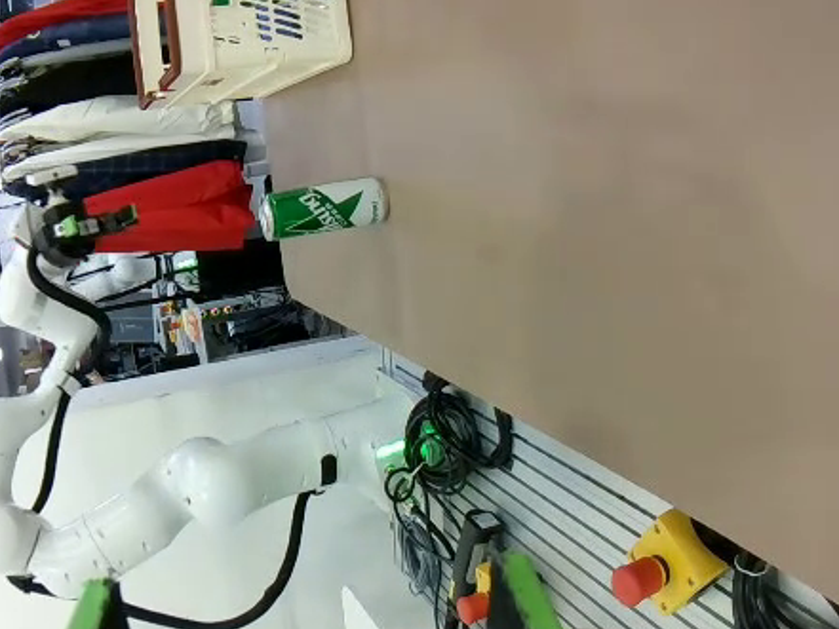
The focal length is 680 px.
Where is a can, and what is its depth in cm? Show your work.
Position in the image: (351, 204)
Endpoints: (259, 219), (385, 198)
Span in pixels = √((385 - 259)² + (219 - 198)²) = 128 px
True span ≈ 13.9 cm
Depth = focal length × true span / span in pixels = 680 × 13.9 / 128 = 73.8 cm
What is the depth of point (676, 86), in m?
0.333
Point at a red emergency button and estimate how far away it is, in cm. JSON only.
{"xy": [638, 580], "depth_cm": 51.4}
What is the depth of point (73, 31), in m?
1.800
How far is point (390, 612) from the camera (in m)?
1.263
